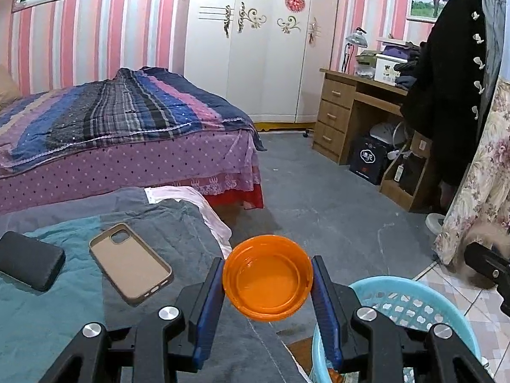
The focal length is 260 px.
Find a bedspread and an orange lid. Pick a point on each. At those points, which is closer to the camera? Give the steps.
Bedspread: pixel (54, 313), depth ≈ 22.8 cm
Orange lid: pixel (268, 289), depth ≈ 11.0 cm
Depths: 11.0 < 22.8
Closer: orange lid
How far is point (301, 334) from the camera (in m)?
0.776
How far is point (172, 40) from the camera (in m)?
2.221
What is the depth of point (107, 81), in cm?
179.5
